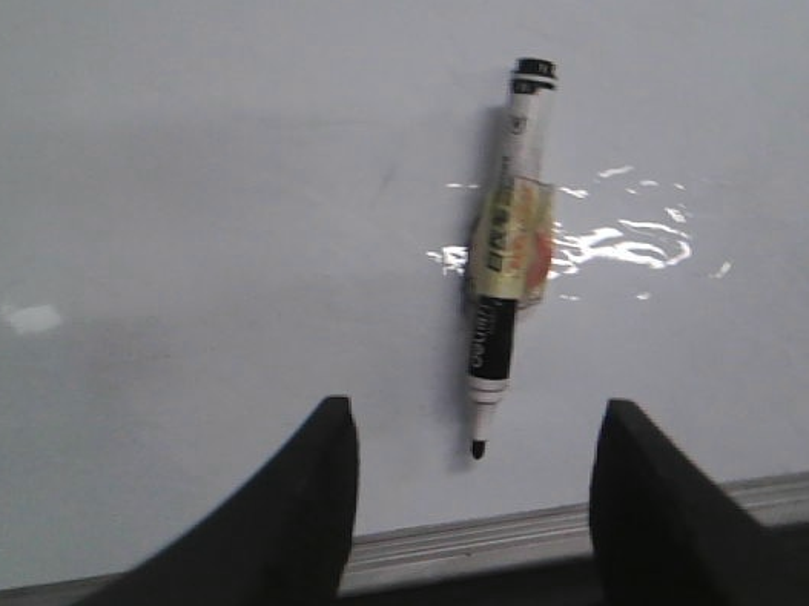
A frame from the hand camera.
If the end effector should aim straight at the whiteboard at pixel 247,94, what in-plane move is needed? In inches, please. Positive means left and up.
Answer: [3.0, 1.0]
Operator check: the marker at pixel 502,252 left or right of TCP?
Answer: right
How far must the end effector move forward until its tips are level with the whiteboard at pixel 247,94? In inches, please.
Answer: 6.6
